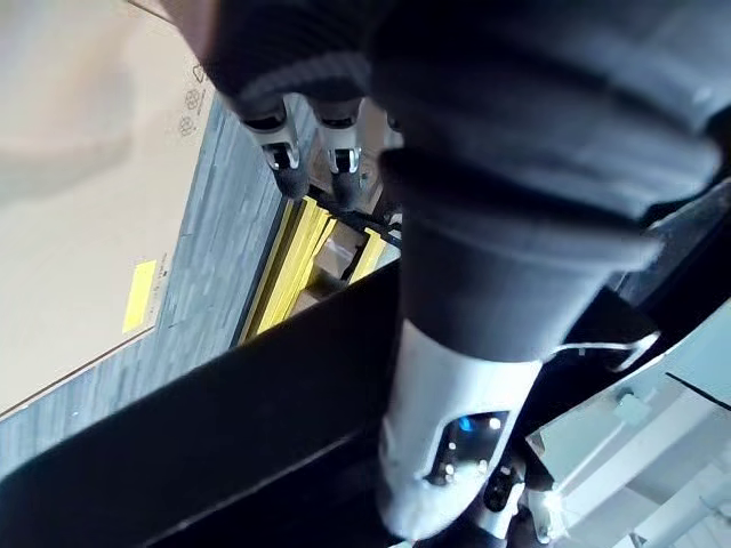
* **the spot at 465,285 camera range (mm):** 68
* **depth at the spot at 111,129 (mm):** 305
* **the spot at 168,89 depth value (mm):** 334
